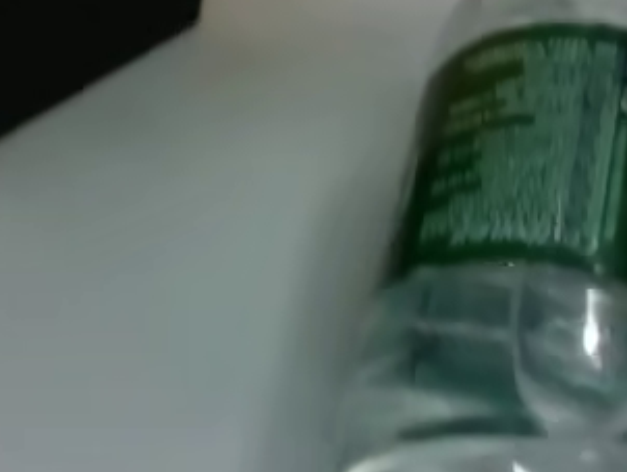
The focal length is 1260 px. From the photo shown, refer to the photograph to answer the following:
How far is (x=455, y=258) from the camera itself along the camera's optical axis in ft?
0.69

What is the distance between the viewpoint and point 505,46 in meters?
0.23

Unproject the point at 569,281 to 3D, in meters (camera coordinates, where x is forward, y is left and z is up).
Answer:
(0.203, -0.040, -0.007)

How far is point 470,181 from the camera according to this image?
8.63 inches

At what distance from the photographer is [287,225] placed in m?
0.27

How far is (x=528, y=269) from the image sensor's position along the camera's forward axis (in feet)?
0.67

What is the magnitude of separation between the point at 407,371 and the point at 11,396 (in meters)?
0.08

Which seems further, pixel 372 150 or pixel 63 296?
pixel 372 150

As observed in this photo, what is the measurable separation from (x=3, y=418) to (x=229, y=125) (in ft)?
0.28

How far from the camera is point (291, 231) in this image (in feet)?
0.89

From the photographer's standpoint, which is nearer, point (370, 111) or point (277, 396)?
point (277, 396)

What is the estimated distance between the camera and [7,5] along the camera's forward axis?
9.42 inches

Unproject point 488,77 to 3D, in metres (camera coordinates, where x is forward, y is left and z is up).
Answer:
(0.230, -0.031, 0.028)

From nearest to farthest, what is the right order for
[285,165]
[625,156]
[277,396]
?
1. [625,156]
2. [277,396]
3. [285,165]

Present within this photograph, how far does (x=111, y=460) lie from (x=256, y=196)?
69 millimetres

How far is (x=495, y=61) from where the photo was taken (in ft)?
0.76

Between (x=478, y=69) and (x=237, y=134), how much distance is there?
6.8cm

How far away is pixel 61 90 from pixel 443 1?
99mm

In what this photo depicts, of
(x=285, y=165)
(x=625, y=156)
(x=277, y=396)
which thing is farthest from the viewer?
(x=285, y=165)

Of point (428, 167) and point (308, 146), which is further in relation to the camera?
point (308, 146)

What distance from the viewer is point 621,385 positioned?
7.73 inches

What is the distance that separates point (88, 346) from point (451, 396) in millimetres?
83

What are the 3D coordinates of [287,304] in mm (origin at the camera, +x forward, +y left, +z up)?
(261, 5, -14)
